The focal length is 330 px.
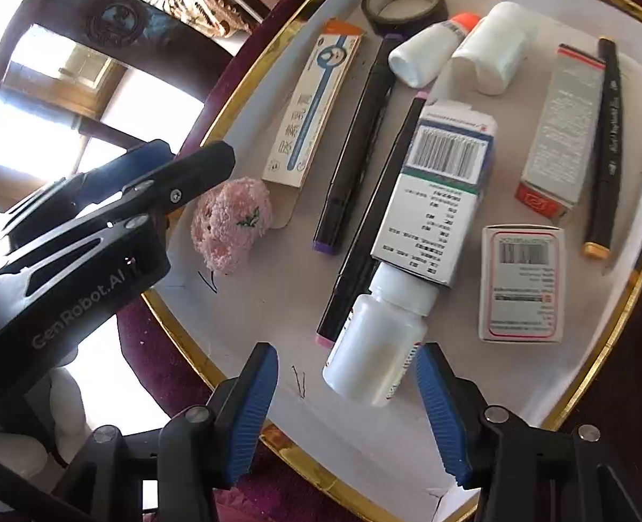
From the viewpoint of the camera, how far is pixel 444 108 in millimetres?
141

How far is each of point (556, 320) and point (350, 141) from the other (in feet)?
0.49

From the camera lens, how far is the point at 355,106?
7.80 inches

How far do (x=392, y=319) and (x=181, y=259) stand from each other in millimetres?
187

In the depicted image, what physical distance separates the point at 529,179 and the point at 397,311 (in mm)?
86

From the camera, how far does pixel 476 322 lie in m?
0.15

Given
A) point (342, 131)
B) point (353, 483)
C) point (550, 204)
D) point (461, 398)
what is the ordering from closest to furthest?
point (461, 398) < point (550, 204) < point (353, 483) < point (342, 131)

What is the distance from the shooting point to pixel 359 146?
0.616 ft

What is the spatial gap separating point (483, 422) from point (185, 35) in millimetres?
702

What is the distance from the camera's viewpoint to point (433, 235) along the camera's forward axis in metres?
0.14

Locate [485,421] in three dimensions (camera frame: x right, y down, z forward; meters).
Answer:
(0.041, 0.041, 0.069)

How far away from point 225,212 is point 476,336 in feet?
0.54

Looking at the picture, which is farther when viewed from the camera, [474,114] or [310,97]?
[310,97]

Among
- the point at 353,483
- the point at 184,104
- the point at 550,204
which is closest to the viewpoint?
the point at 550,204

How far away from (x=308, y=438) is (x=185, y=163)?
0.17m

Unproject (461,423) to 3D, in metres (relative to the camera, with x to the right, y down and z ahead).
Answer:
(0.035, 0.042, 0.071)

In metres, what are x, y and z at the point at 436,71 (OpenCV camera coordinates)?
(0.068, -0.117, 0.168)

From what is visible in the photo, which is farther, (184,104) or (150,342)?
(184,104)

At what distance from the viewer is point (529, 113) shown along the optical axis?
148 mm

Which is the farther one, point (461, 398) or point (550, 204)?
point (550, 204)

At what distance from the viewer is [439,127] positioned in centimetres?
14.0

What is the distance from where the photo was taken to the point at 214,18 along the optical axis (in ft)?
4.07

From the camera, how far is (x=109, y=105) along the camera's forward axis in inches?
80.31
